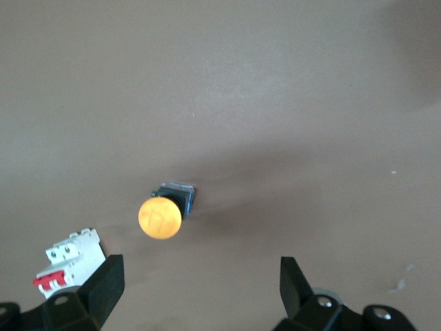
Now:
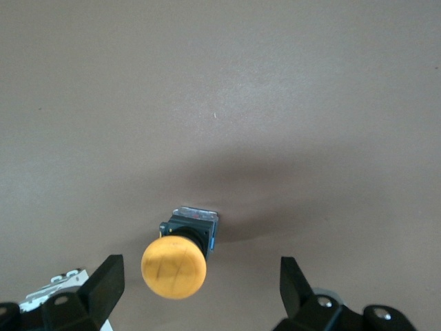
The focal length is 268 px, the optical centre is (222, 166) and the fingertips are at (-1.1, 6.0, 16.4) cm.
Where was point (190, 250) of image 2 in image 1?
[171, 206]
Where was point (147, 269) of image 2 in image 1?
[142, 218]
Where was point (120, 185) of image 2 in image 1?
[123, 166]
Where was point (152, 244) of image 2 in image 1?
[146, 202]
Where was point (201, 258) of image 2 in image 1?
[178, 212]
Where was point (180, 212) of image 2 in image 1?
[166, 185]
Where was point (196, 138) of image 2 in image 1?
[179, 131]
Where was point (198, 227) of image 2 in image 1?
[179, 195]
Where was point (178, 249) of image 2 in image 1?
[163, 205]
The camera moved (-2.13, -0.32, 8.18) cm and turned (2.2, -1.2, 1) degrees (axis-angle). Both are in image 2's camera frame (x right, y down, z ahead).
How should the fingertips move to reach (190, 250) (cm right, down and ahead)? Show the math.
In image 1: (171, 206)
Lens distortion: small
Corrected for the turn = (171, 206) rotated by (-2.2, 1.2, -1) degrees = (177, 217)
Shift in y = 217 - 250 = -33 px
Pixels from centre = 217 - 166 = 51 px
Depth = (focal length · move down - pixels from centre · move ahead) / shift = (268 · (-0.32) - 51 · 8.18) / (-33) = (-85.76 - 417.18) / (-33) = -502.94 / (-33) = 15.2 cm
Right of the camera = (x - centre x) · depth / focal length = (190 - 222) · 15.2 / 268 = -1.8 cm
Down from the camera = (y - centre y) · depth / focal length = (250 - 166) · 15.2 / 268 = 4.8 cm
Offset = (right, down, depth) - fingertips = (-1.8, 4.8, 15.2) - (-1.1, 6.0, 16.4) = (-0.7, -1.2, -1.2) cm
Between the fingers? maybe
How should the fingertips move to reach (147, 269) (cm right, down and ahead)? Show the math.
In image 1: (142, 218)
Lens distortion: small
Corrected for the turn = (142, 218) rotated by (-2.2, 1.2, -1) degrees = (148, 230)
Shift in y = 230 - 269 = -39 px
Pixels from centre = 230 - 166 = 64 px
Depth = (focal length · move down - pixels from centre · move ahead) / shift = (268 · (-0.32) - 64 · 8.18) / (-39) = (-85.76 - 523.52) / (-39) = -609.28 / (-39) = 15.6 cm
Right of the camera = (x - centre x) · depth / focal length = (147 - 222) · 15.6 / 268 = -4.4 cm
Down from the camera = (y - centre y) · depth / focal length = (269 - 166) · 15.6 / 268 = 6.0 cm
Offset = (right, down, depth) - fingertips = (-4.4, 6.0, 15.6) - (-1.1, 6.0, 16.4) = (-3.3, 0.0, -0.8) cm
Between the fingers? maybe
